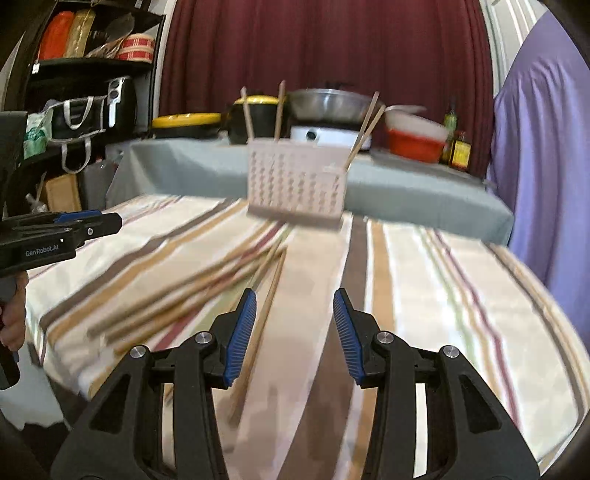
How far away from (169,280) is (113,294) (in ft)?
0.250

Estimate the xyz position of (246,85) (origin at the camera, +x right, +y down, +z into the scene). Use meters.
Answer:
(-0.255, -0.790, 0.969)

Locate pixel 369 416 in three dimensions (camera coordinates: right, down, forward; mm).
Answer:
(51, 122, 114)

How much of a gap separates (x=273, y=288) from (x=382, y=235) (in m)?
0.243

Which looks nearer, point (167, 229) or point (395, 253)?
point (395, 253)

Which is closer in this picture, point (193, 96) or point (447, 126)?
point (447, 126)

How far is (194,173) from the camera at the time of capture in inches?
24.41

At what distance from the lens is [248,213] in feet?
1.450

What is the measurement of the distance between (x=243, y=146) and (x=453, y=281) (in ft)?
2.157

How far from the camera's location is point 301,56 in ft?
2.757

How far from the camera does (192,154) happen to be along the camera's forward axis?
24.64 inches

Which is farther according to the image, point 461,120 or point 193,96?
point 193,96

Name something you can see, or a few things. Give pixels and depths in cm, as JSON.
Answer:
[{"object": "loose chopsticks", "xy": [192, 292], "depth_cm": 22.1}, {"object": "white slotted basket", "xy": [297, 185], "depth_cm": 38.3}]

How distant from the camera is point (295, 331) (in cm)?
18.9

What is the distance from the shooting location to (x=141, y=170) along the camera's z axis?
0.694 meters

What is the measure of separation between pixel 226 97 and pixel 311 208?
985 mm

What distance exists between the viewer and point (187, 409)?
43 mm

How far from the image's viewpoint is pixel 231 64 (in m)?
0.896
